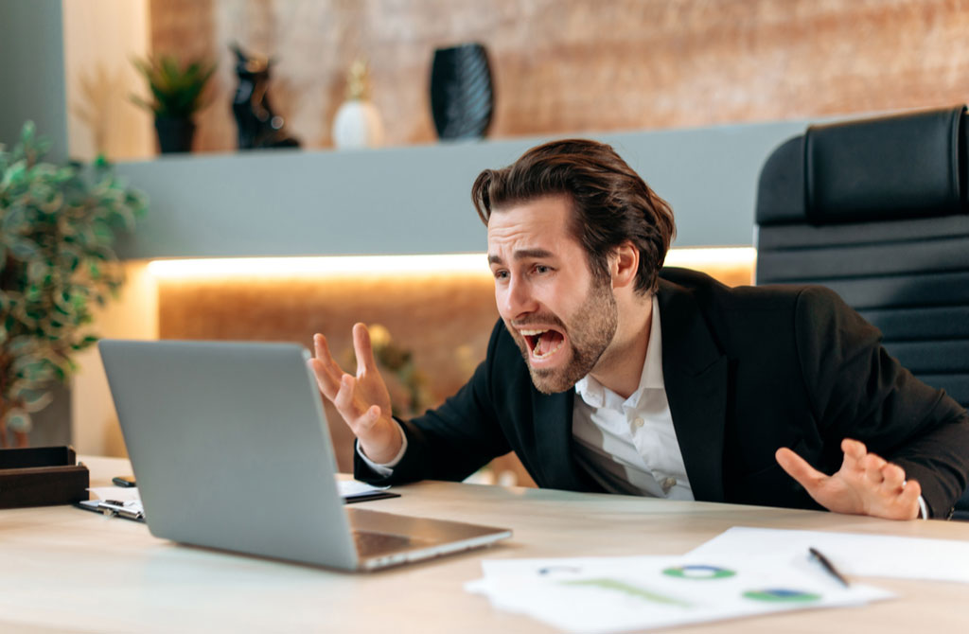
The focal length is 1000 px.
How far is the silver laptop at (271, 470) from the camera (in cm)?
94.8
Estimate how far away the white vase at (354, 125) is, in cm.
308.0
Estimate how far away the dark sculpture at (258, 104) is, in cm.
320.7
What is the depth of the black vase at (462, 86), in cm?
297.3
